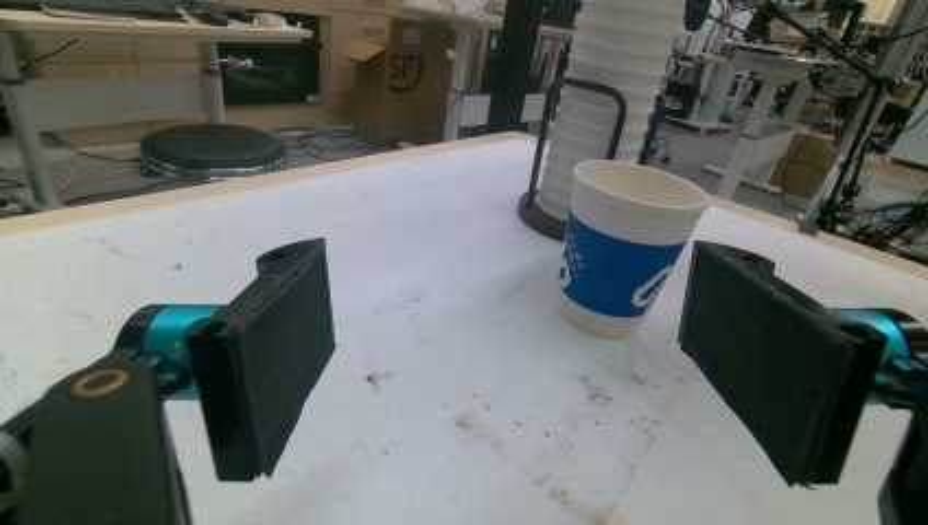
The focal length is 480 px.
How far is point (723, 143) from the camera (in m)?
4.24
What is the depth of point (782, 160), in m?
3.00
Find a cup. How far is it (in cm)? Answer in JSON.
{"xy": [635, 204], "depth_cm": 24.6}
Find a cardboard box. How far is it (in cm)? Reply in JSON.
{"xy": [804, 167], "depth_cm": 290.2}
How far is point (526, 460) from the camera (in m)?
0.21
